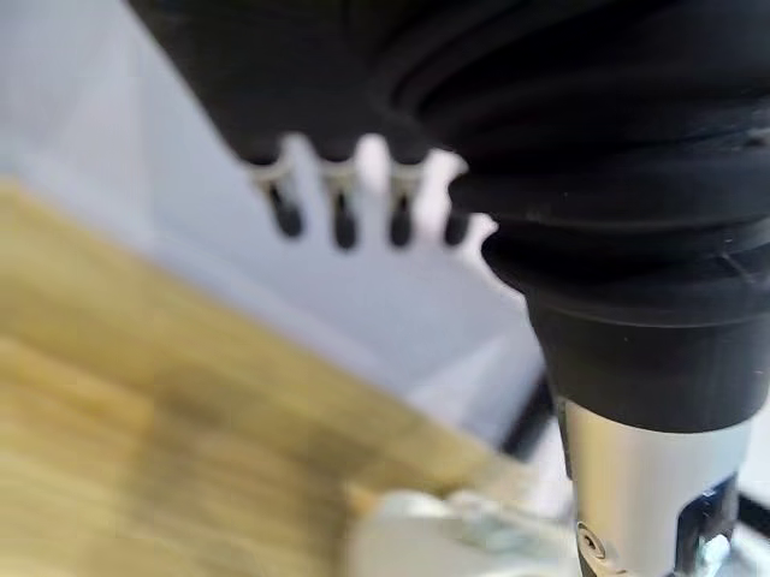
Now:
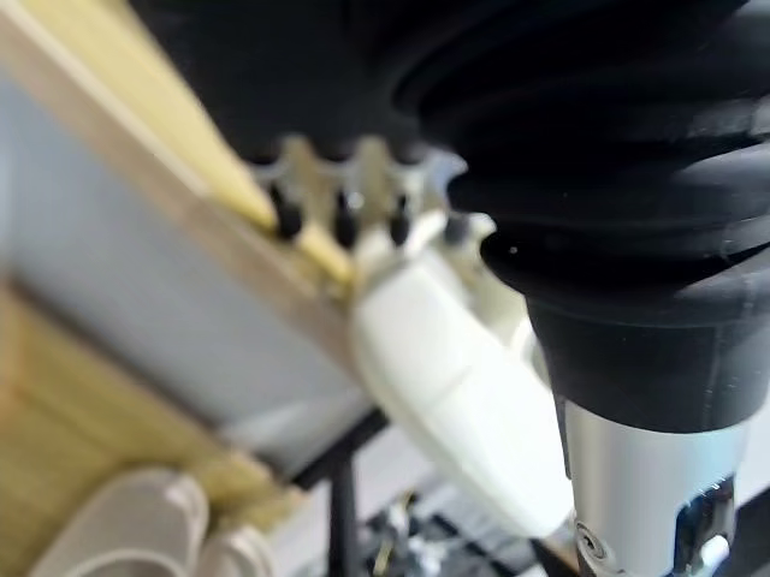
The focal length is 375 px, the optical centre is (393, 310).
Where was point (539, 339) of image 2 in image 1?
on the gripper
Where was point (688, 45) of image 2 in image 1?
on the gripper
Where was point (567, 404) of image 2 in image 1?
on the gripper
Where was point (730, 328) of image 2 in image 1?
on the gripper
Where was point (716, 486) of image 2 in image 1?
on the gripper
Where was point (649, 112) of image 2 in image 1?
on the gripper
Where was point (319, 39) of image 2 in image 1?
on the gripper
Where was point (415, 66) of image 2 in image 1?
on the gripper
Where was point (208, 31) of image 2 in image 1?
on the gripper
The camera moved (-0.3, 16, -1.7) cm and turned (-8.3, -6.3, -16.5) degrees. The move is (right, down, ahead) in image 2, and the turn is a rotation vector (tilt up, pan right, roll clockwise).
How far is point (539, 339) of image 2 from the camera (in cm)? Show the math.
Same point in image 1: it moves with the camera, so can't triangulate
Depth ≈ 8.9 cm
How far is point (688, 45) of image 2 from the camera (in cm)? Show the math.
Same point in image 1: it moves with the camera, so can't triangulate
Depth ≈ 4.6 cm
